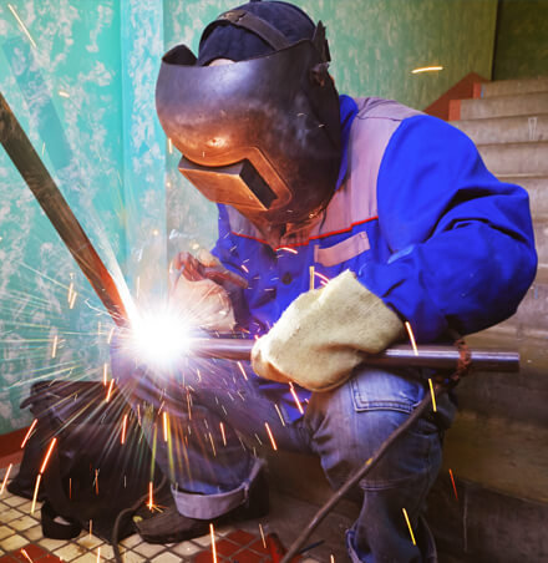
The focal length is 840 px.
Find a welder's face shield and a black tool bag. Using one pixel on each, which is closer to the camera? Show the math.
Welder's face shield: at (254, 130), depth ≈ 110.4 cm
Black tool bag: at (84, 458), depth ≈ 142.3 cm
Compare the depths: 110.4 < 142.3
Closer to the camera: welder's face shield
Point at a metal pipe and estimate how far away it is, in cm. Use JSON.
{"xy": [382, 358], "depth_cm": 99.3}
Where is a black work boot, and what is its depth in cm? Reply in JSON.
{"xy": [199, 527], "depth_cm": 137.6}
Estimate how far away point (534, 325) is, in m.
1.78
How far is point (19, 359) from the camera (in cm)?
158.7
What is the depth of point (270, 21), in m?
1.16
